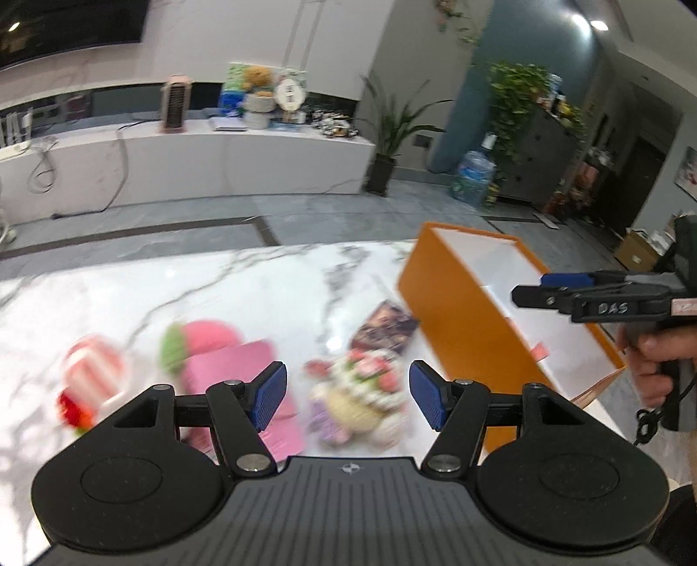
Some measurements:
Q: Need depth of pixel (598, 227) from the camera. Round it.
A: 399 cm
Q: Estimate how far from the lens pixel (619, 387) is. Round it.
A: 126 cm
Q: Which has the larger distance to the camera, pixel (445, 153) or pixel (382, 42)?
A: pixel (445, 153)
Q: I need to know which is nearer the camera, pixel (231, 168) or pixel (453, 130).
A: pixel (231, 168)
Q: How far from the camera would you say pixel (515, 181) is? Round it.
A: 238 cm
Q: Let me check the distance from pixel (382, 42) to pixel (598, 227). Round it.
A: 457 cm
Q: Pixel (453, 130) to pixel (619, 387), how far? Round it.
A: 203 cm
